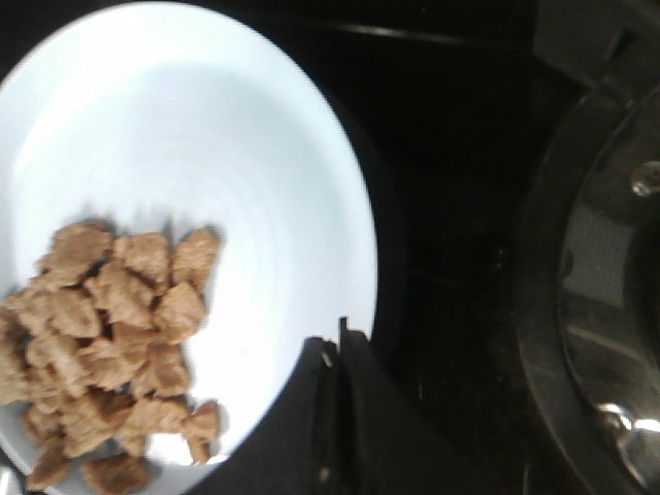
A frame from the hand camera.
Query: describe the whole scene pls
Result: A round white dish on the left holds a pile of brown chunks that look like food. It sits on a dark, shiny surface, with a dark round object partly in view on the right. A black gripper tip points in from the bottom of the frame.
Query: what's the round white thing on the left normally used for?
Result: Holding or serving food
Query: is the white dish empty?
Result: No, there's a pile of brown chunks in it.
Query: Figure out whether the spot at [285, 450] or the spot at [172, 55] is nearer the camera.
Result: the spot at [285, 450]
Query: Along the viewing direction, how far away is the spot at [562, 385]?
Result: 14.7cm
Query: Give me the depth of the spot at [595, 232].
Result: 14.3cm
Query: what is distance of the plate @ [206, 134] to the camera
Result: 19.4cm
